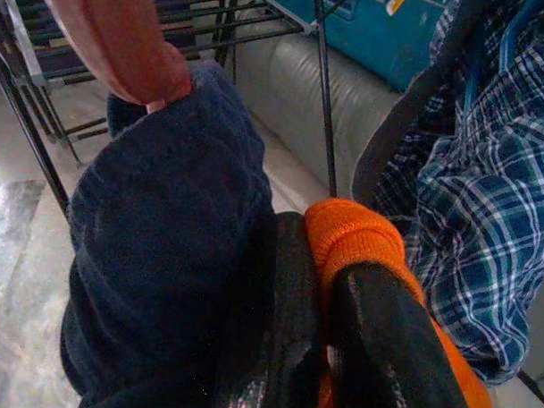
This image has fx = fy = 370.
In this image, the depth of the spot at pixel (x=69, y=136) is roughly 108.6cm.
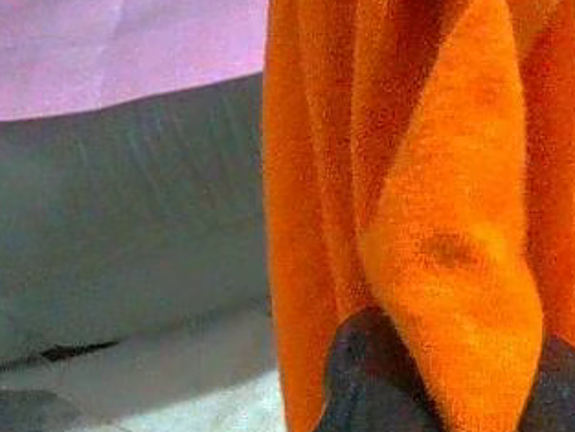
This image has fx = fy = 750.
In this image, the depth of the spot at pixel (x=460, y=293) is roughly 6.7cm.
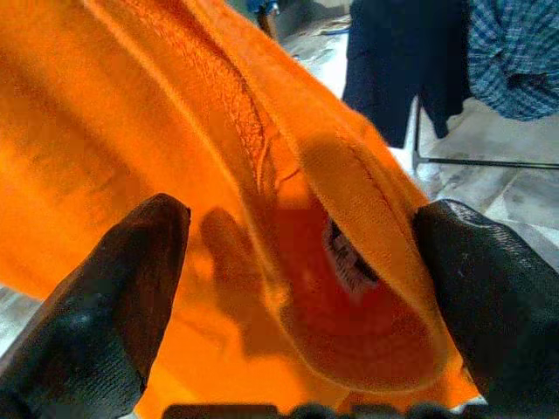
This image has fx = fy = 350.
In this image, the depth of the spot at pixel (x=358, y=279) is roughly 10.3cm.
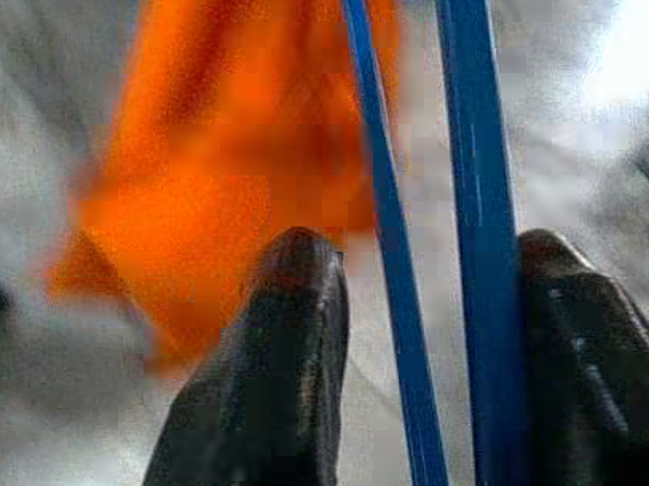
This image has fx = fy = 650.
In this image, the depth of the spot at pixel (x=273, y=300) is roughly 7.4cm.
